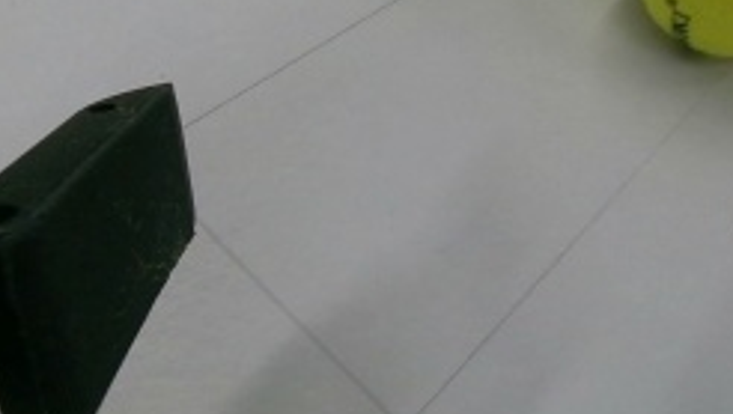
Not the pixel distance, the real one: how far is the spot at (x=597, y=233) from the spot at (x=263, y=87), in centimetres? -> 9.5 centimetres
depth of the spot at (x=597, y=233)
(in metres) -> 0.159 metres
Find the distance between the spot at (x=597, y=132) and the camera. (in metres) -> 0.178 metres
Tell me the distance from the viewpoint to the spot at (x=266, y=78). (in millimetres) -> 177 millimetres
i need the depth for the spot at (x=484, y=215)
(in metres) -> 0.159 metres
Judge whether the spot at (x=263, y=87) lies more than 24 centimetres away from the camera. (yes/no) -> no
